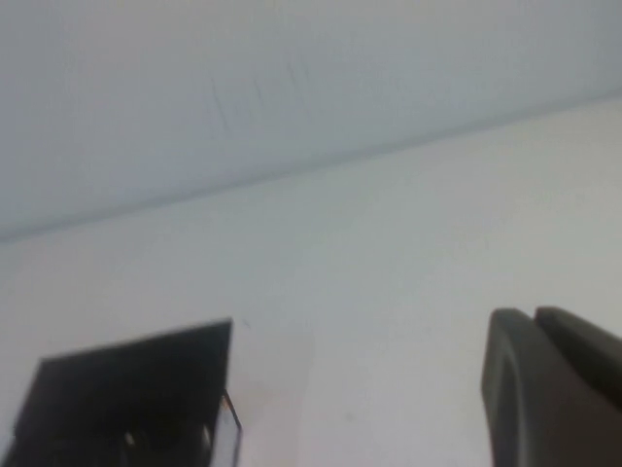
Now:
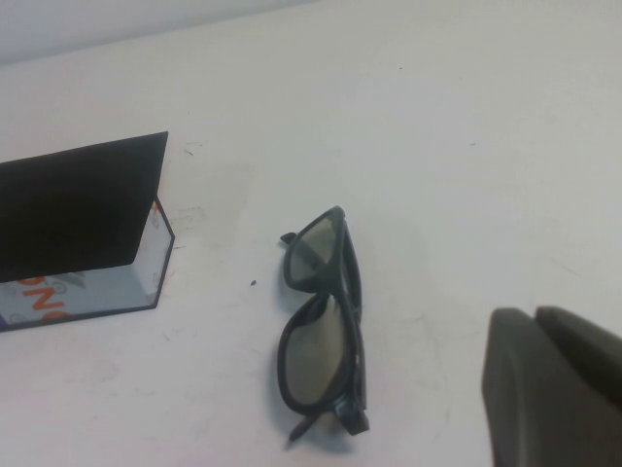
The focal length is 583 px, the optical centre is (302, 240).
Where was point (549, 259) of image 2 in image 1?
hidden
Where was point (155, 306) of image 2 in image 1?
out of view
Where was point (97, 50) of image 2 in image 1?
[161, 229]
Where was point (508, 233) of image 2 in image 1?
hidden
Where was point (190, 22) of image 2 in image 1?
[242, 202]
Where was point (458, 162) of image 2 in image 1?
hidden
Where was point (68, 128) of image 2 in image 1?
[138, 311]
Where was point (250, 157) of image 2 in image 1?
[305, 340]
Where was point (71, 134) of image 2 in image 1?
[141, 317]
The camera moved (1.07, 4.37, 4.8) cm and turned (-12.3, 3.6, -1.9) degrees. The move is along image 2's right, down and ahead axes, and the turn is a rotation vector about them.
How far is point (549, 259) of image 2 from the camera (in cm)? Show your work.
Match in image 1: hidden, so can't triangulate
Depth by eye: about 32.1 cm
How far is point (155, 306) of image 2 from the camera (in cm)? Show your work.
Match in image 1: out of view, so can't triangulate
Depth by eye: about 34.9 cm
